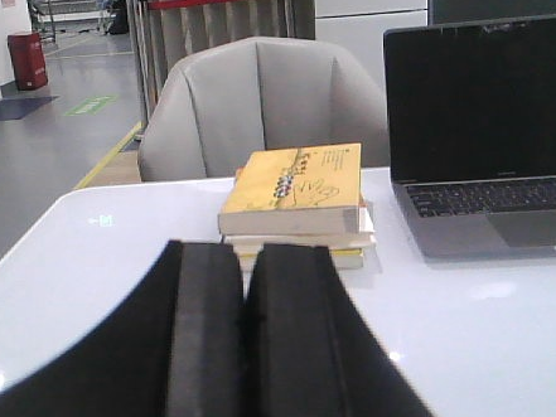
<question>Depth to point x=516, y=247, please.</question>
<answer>Roughly 645 mm.</answer>
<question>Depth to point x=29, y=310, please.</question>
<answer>Roughly 616 mm.</answer>
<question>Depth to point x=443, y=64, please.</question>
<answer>Roughly 797 mm.</answer>
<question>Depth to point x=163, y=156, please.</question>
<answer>Roughly 1078 mm.</answer>
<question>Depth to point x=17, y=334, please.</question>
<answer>Roughly 577 mm.</answer>
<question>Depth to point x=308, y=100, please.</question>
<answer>Roughly 1164 mm.</answer>
